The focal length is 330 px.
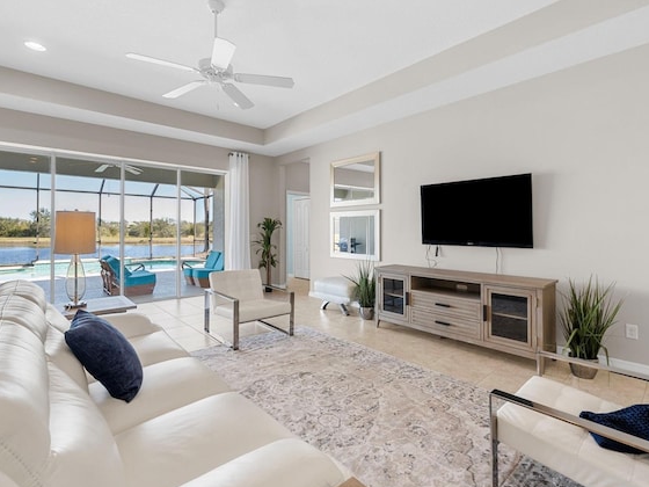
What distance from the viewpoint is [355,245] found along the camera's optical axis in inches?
211

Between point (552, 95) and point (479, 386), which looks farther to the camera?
point (552, 95)

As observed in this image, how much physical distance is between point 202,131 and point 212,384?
4.56m

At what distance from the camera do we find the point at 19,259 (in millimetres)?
4752

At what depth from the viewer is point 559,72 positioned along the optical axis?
10.4 ft

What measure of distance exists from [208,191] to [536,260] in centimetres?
553

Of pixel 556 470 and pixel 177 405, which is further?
pixel 177 405

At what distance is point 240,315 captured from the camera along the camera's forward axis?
139 inches

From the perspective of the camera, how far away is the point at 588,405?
5.28ft

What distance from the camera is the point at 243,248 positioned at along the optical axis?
21.3 feet

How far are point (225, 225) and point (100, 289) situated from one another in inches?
93.2

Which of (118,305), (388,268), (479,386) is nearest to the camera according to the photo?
(479,386)

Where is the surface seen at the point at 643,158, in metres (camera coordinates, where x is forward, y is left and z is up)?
(2.76, -2.70, 0.72)

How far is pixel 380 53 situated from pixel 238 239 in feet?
13.8

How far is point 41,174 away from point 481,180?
5.94m

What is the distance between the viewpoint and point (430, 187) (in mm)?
4105

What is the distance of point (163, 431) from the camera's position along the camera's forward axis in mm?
1346

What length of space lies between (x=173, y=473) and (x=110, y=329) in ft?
3.21

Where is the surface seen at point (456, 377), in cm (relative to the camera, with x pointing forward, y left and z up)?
(281, -112, -113)

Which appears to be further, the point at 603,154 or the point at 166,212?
the point at 166,212

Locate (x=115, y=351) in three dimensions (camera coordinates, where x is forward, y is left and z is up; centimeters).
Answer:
(165, 103, -53)

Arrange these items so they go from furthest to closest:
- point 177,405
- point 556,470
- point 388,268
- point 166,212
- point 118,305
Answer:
point 166,212 → point 388,268 → point 118,305 → point 177,405 → point 556,470

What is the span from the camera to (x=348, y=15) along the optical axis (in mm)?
2813
